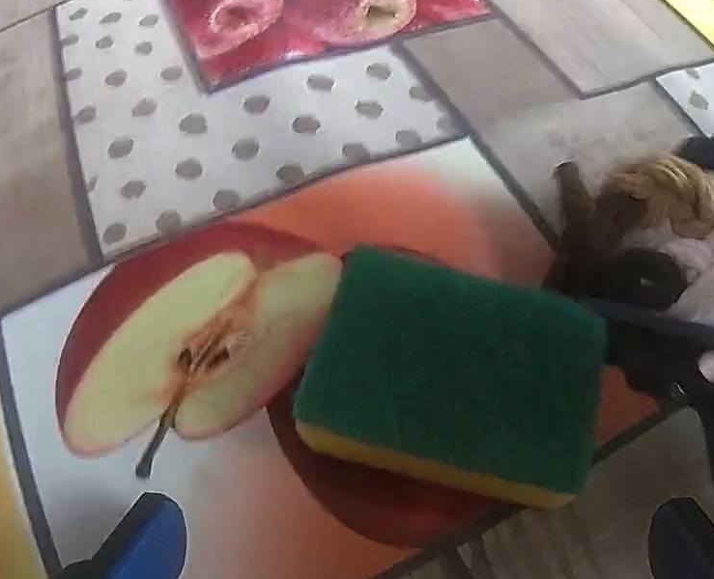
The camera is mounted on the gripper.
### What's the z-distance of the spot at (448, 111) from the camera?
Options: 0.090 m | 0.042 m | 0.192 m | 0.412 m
0.192 m

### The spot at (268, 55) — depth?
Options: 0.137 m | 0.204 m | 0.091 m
0.204 m

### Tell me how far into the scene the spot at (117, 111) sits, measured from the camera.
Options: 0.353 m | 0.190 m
0.190 m

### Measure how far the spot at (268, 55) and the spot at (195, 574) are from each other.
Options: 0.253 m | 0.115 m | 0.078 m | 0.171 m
0.171 m

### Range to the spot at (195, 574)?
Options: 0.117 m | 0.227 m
0.117 m

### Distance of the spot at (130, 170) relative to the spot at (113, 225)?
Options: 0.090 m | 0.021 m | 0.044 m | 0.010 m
0.021 m

